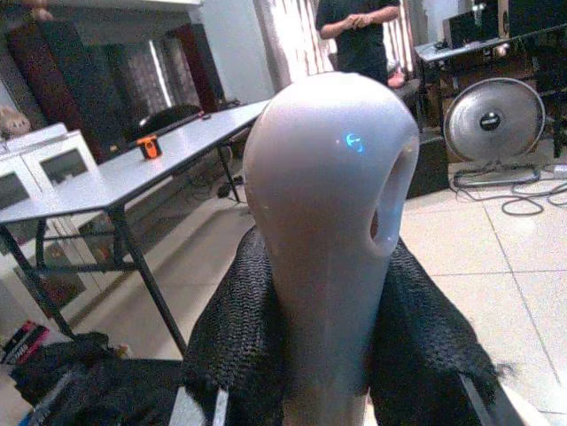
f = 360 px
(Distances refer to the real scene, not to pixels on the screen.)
> Distance of point column 275, row 265 relative to point column 388, row 251? Answer in a sentence.
A string stretched from point column 388, row 251 to point column 275, row 265 would measure 19 millimeters.
> Point column 27, row 216 vs point column 388, row 282: is the first one nearer the camera? Answer yes or no.
No.
> Need depth of point column 523, row 377 from the camera. Answer in a sentence.
The z-distance from the camera to point column 523, row 377 is 885 millimeters.
> How far are point column 388, row 282 and point column 298, row 387 from each other? Answer in a sentence.
Measured in 3D, the distance from point column 388, row 282 to point column 298, row 387 is 28 millimeters.
> Less than 100 millimeters from the camera: is that where point column 275, row 265 is? Answer yes or no.
Yes.
> Give me the depth of point column 311, row 339. Answer in a sentence.
The distance from the camera to point column 311, row 339 is 64 millimeters.
> Depth to point column 298, row 387, please. Answer in a sentence.
The scene depth at point column 298, row 387 is 72 millimeters.
